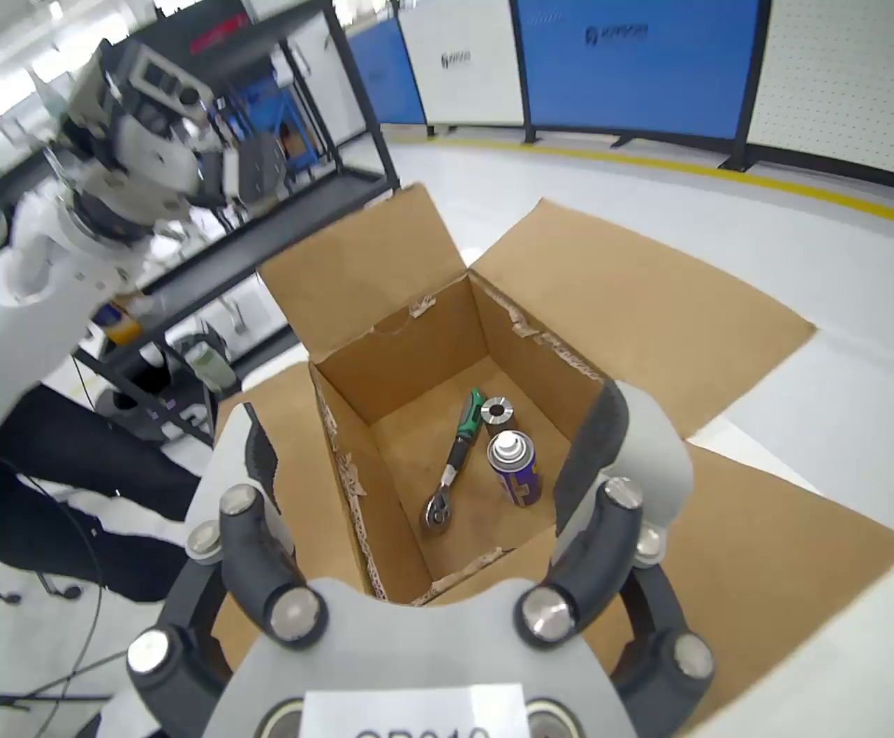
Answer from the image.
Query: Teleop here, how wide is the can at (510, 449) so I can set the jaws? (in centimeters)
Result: About 3.6 centimeters
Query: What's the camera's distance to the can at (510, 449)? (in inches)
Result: About 12.2 inches
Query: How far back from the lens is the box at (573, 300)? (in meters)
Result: About 0.314 meters
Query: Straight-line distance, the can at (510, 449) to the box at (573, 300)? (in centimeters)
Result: About 15.2 centimeters
